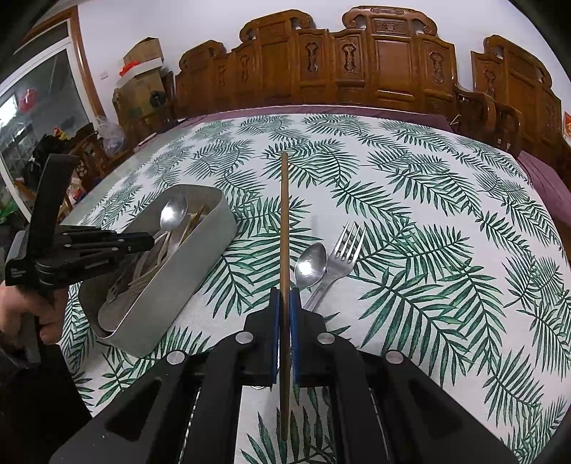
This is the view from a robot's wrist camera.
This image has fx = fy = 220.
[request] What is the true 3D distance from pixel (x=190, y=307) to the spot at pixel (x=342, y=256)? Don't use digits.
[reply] sixteen centimetres
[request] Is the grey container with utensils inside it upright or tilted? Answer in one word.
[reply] Tilted
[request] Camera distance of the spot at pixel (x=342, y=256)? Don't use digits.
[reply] twenty-two centimetres
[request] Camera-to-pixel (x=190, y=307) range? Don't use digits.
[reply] twenty centimetres
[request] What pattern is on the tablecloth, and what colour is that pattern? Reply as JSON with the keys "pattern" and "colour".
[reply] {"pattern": "leaves", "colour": "green"}
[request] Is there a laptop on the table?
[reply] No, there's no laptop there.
